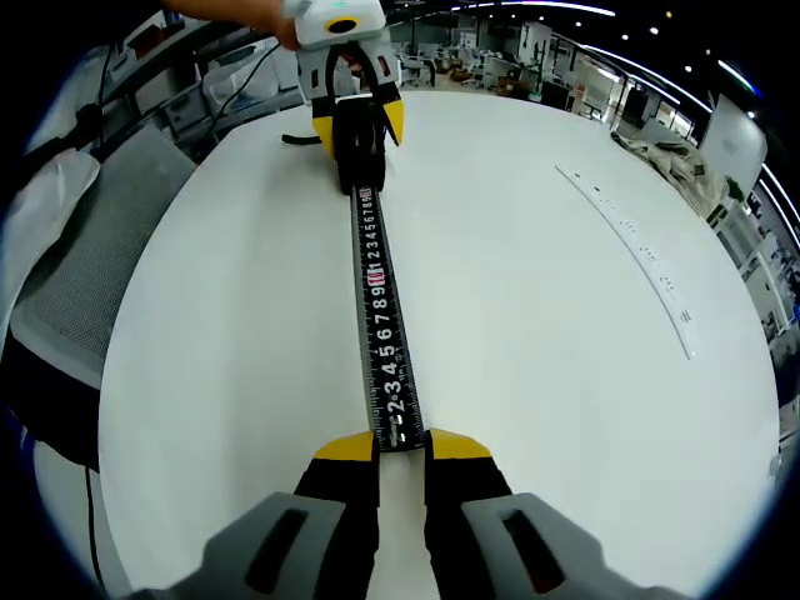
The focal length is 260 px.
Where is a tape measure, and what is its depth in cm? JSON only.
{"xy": [390, 386], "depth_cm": 12.7}
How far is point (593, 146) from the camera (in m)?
0.379
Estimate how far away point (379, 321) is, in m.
0.149
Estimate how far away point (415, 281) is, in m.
0.177
